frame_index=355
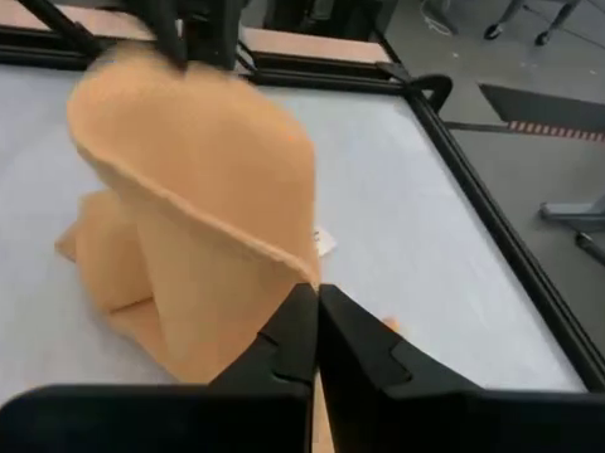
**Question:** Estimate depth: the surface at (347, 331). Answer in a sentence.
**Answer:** The distance from the camera to the surface at (347, 331) is 77 millimetres.

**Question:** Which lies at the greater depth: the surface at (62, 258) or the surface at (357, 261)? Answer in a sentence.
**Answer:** For the surface at (62, 258) versus the surface at (357, 261), the deeper object is the surface at (357, 261).

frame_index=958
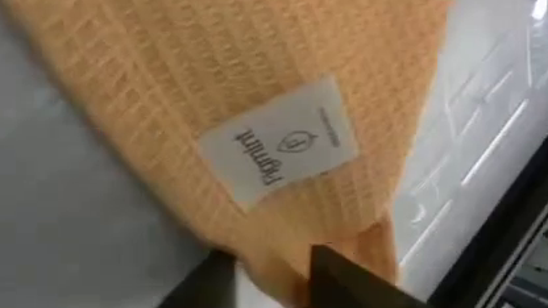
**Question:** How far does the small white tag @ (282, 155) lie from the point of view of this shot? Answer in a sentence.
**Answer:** Seen from the camera, the small white tag @ (282, 155) lies at a depth of 105 millimetres.

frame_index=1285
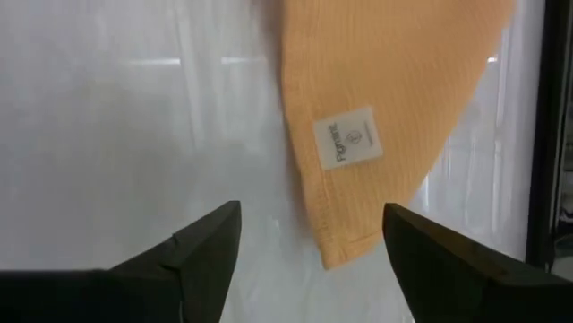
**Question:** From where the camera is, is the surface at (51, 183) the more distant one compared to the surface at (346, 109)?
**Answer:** Nope

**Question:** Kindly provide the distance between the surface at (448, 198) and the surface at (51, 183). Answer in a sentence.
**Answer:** The straight-line distance between the surface at (448, 198) and the surface at (51, 183) is 256 millimetres.

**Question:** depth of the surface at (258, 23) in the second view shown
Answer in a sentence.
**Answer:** The surface at (258, 23) in the second view shown has a depth from the camera of 89 millimetres.

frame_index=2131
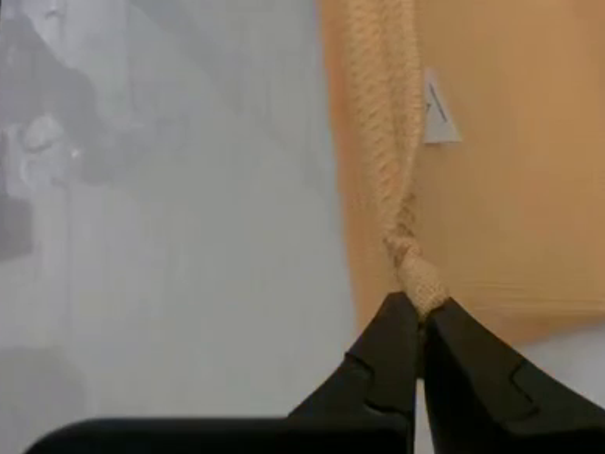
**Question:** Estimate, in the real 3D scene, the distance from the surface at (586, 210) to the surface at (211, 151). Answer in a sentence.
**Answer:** Measured in 3D, the distance from the surface at (586, 210) to the surface at (211, 151) is 222 millimetres.

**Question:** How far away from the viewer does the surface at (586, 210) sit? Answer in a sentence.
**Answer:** From the viewpoint of this photo, the surface at (586, 210) is 211 millimetres away.

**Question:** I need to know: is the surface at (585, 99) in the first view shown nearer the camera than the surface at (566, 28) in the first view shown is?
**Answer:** Yep

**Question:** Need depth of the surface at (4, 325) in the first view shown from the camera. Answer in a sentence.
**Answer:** From where the picture was taken, the surface at (4, 325) in the first view shown is about 323 millimetres away.

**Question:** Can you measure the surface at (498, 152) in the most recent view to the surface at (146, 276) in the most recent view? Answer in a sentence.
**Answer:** The real-world distance between the surface at (498, 152) in the most recent view and the surface at (146, 276) in the most recent view is approximately 217 millimetres.

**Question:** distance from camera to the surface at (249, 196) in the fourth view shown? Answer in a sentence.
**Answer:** The camera's distance to the surface at (249, 196) in the fourth view shown comes out to 308 millimetres.

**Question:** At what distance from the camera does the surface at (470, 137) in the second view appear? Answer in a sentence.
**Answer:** The camera's distance to the surface at (470, 137) in the second view comes out to 174 millimetres.

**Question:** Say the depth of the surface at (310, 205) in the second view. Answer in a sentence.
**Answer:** From the lens, the surface at (310, 205) in the second view is about 116 millimetres away.

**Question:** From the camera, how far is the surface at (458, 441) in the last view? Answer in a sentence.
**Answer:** The distance from the camera to the surface at (458, 441) in the last view is 75 millimetres.

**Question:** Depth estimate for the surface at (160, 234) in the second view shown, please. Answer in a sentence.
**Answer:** The camera's distance to the surface at (160, 234) in the second view shown comes out to 95 millimetres.

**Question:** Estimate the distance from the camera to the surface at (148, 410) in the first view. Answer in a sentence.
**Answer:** The camera's distance to the surface at (148, 410) in the first view comes out to 34 millimetres.

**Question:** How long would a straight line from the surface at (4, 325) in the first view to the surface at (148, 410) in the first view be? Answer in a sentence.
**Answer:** distance from the surface at (4, 325) in the first view to the surface at (148, 410) in the first view is roughly 377 millimetres

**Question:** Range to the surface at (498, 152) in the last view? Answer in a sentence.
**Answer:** In camera coordinates, the surface at (498, 152) in the last view has a depth of 232 millimetres.

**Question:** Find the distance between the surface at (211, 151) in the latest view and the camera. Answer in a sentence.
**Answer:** The image puts the surface at (211, 151) in the latest view at a depth of 330 millimetres.

